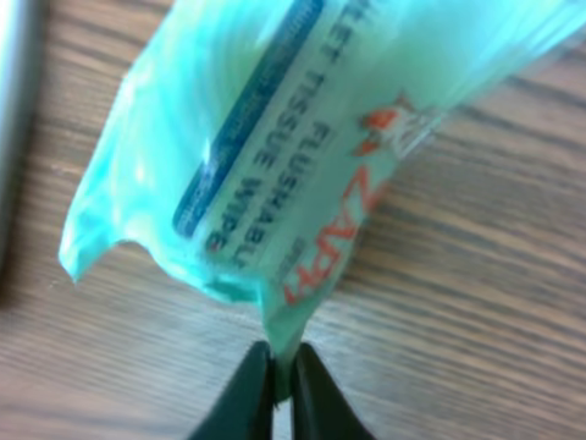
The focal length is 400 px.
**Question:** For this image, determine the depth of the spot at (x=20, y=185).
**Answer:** Roughly 11.4 centimeters

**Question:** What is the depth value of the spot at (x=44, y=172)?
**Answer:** Roughly 11.2 centimeters

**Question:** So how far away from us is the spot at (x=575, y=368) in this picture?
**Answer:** Roughly 11.2 centimeters

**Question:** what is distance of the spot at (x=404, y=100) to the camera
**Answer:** Roughly 9.1 centimeters

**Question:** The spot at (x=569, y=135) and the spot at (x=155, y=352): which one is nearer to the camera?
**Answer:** The spot at (x=569, y=135)

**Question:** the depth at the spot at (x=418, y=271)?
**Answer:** Roughly 10.9 centimeters

